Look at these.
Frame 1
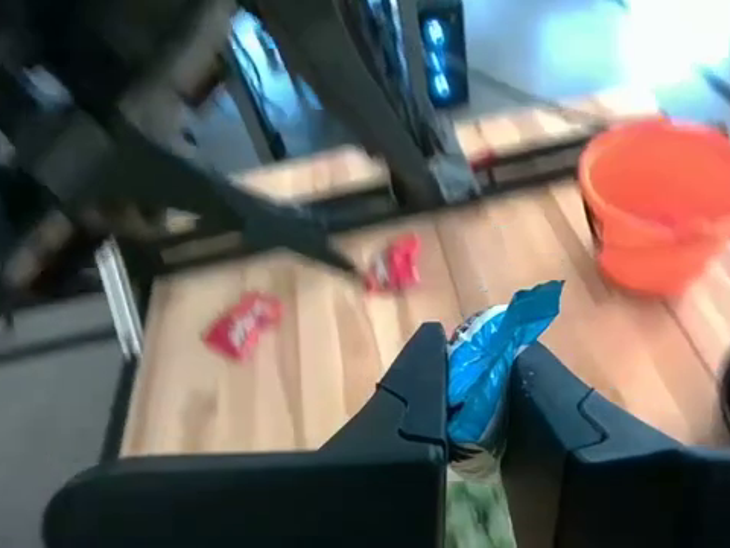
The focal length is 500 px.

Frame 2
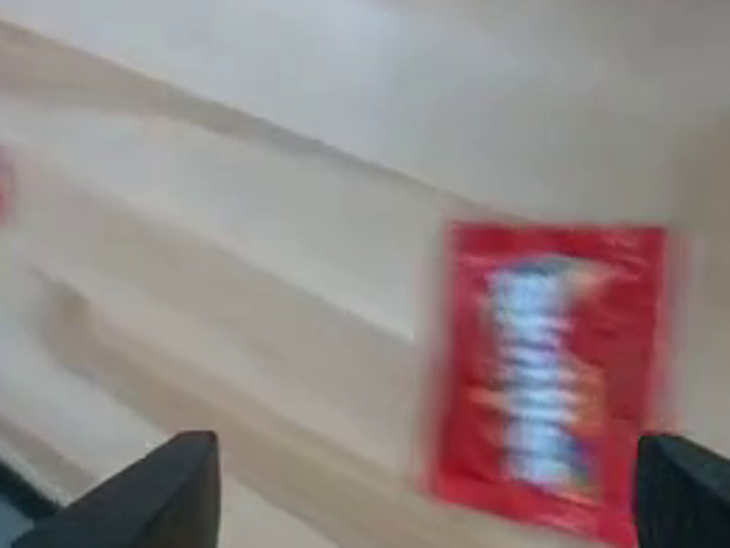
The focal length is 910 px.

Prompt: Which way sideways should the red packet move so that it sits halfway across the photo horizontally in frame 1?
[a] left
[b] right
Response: [b] right

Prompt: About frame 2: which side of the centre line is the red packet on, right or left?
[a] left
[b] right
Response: [b] right

